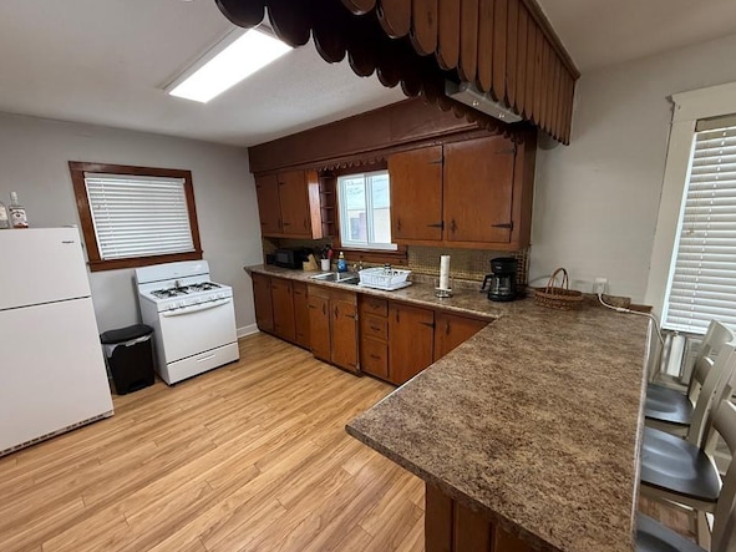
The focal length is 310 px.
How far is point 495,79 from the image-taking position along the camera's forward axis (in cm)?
113

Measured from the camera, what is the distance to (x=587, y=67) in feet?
6.30

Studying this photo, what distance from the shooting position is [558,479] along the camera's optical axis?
2.48ft

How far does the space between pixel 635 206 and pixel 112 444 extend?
387 cm

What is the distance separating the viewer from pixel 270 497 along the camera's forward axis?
1751 mm

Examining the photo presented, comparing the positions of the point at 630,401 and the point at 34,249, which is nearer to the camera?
the point at 630,401

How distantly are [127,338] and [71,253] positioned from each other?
893 mm

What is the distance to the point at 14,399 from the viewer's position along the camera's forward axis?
212 cm

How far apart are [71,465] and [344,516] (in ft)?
6.22

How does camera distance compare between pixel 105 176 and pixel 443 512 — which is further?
pixel 105 176

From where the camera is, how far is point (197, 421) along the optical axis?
2441 mm

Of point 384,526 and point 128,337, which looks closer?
point 384,526

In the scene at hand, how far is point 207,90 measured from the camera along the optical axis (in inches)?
83.0

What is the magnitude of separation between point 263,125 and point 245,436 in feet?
8.82

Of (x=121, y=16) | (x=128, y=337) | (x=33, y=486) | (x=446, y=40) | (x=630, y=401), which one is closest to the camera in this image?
(x=446, y=40)

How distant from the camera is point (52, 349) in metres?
2.25

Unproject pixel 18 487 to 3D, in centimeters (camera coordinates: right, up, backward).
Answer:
(-215, -130, -187)

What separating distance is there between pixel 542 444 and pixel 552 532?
284mm

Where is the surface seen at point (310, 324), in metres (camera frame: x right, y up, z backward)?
(-0.64, -0.54, -3.44)

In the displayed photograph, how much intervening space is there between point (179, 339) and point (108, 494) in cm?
136

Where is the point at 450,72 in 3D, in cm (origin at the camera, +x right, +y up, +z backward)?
(32, 81, -126)

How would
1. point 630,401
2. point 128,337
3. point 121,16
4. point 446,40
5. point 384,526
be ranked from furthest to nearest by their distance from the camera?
point 128,337 → point 384,526 → point 121,16 → point 630,401 → point 446,40

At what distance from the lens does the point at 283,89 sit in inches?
82.9
